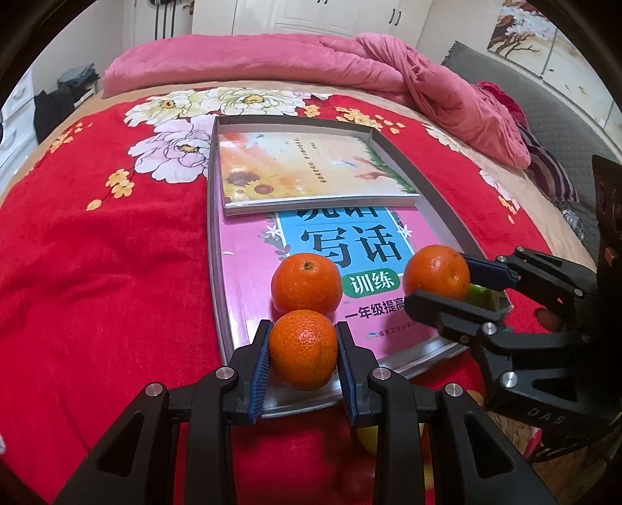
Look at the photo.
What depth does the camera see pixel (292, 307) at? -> 0.123 m.
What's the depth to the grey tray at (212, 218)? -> 0.150 m.
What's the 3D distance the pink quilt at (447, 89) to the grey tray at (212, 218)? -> 0.675 m.
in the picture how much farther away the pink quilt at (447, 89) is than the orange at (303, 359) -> 0.331 m.
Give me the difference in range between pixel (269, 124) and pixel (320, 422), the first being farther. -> 0.144 m.
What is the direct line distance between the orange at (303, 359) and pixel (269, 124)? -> 0.276 m.
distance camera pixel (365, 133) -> 0.305 m.
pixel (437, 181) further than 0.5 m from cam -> No.
